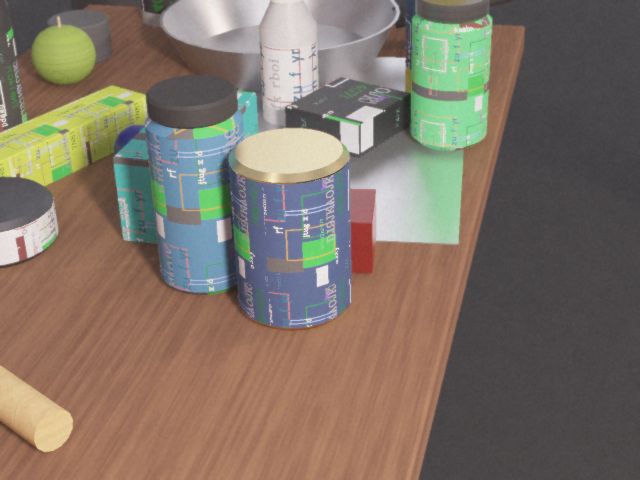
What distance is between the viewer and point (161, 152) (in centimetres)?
70.0

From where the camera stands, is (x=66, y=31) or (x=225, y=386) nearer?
(x=225, y=386)

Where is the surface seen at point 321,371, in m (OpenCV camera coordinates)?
(0.001, 0.078, 0.672)

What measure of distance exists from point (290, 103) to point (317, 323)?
325 millimetres

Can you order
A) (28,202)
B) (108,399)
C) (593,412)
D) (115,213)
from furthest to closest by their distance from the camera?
(593,412)
(115,213)
(28,202)
(108,399)

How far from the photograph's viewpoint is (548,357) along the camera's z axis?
6.798 feet

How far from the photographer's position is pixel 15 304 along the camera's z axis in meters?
0.747

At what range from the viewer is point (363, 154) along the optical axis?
934 millimetres

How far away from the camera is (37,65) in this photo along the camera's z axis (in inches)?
42.26

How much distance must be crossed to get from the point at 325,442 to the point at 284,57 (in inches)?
17.27

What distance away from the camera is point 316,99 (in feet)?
3.166

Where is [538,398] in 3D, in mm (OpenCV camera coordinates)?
(381, 276, 1966)

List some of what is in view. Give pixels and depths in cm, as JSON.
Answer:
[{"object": "pan", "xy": [242, 35], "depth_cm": 119.7}, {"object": "jar", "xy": [450, 73], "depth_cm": 89.9}]

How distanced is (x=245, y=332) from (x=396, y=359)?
0.099m

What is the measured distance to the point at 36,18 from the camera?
3.920 metres

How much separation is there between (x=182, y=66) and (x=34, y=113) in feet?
0.553

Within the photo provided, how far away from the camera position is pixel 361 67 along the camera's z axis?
3.590 ft

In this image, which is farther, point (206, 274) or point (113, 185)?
point (113, 185)
